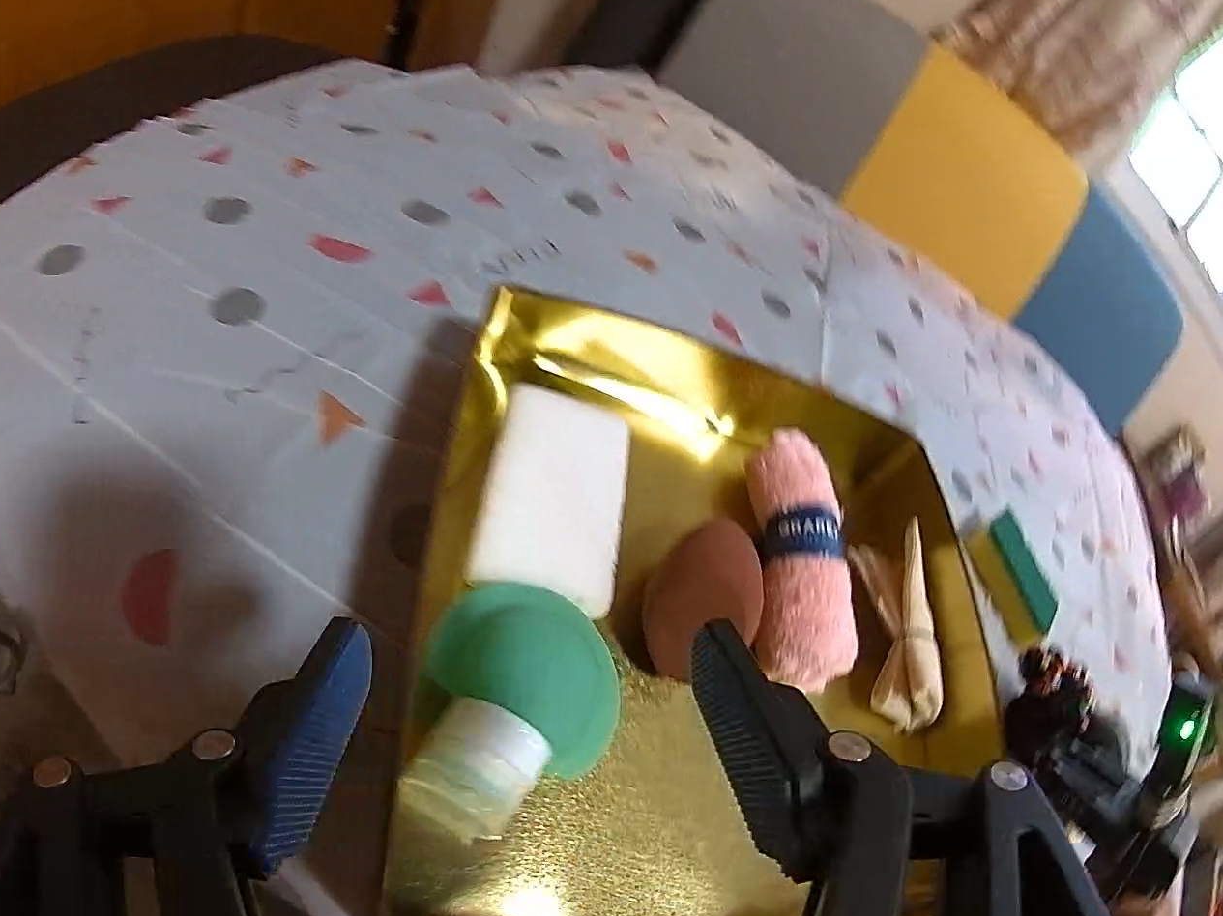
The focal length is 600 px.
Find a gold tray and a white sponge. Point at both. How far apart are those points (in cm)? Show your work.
Gold tray: at (640, 855), depth: about 18.5 cm
White sponge: at (553, 507), depth: about 23.8 cm
Difference across the image: about 13.3 cm
Depth difference = 23.8 - 18.5 = 5.3 cm
Straight-line distance = sqrt(difference across the image^2 + depth difference^2) = sqrt(13.3^2 + 5.3^2) = 14.3 cm
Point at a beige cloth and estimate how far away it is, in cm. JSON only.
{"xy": [911, 643], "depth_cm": 23.7}
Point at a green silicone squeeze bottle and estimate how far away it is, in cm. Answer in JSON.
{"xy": [519, 681], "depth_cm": 18.0}
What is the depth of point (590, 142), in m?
0.527
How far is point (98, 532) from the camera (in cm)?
19.1
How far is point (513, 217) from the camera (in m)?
0.400
